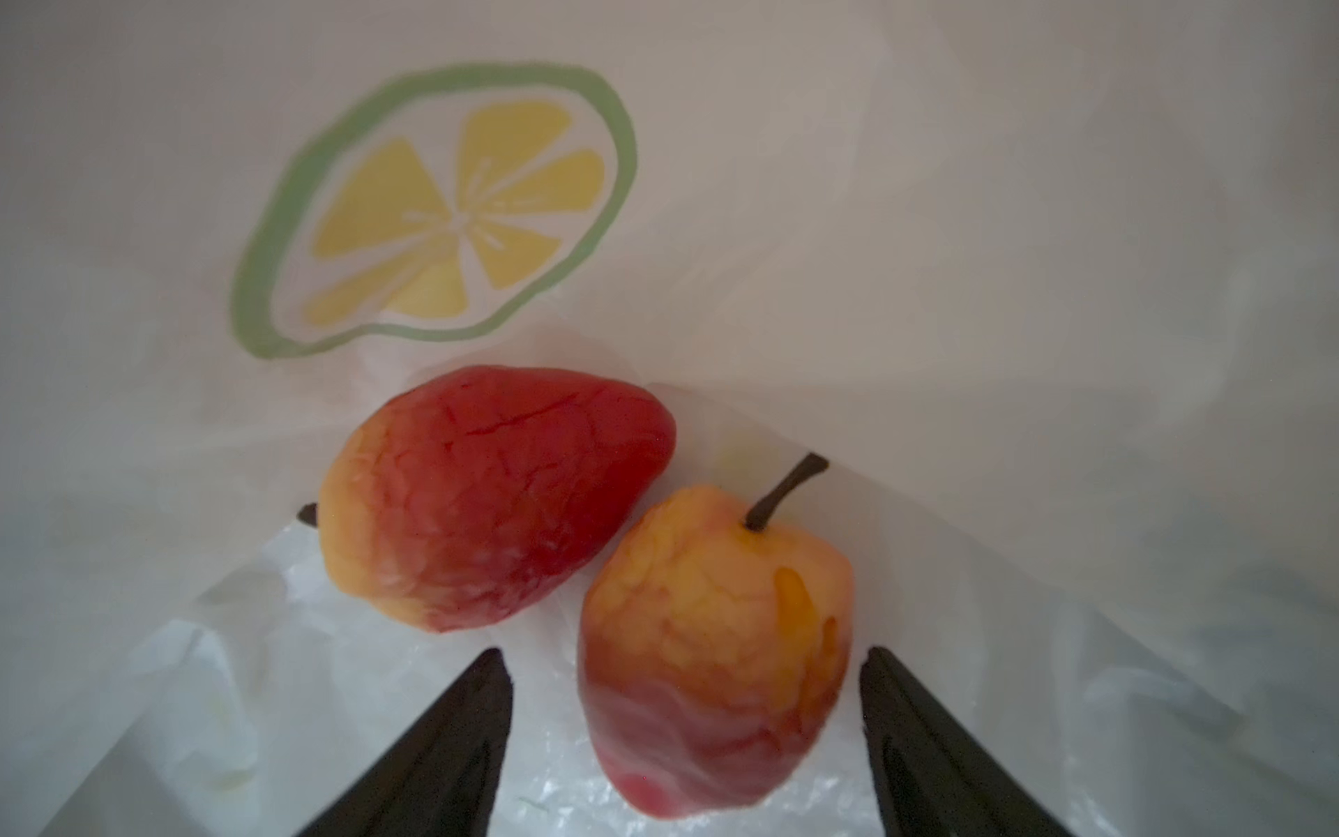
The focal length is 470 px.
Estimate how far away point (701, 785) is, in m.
0.09
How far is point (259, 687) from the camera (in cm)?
13.8
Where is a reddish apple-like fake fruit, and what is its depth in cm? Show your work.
Pixel: (499, 469)
Endpoints: (415, 389), (565, 578)
Apparent span = sqrt((565 - 415)**2 + (578 - 389)**2) = 241 px
True span ~ 5.0 cm
Depth = focal length * true span / apparent span = 470 * 5.0 / 241 = 9.8 cm
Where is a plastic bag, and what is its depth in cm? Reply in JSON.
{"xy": [964, 236], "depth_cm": 13.5}
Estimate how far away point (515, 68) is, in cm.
16.3
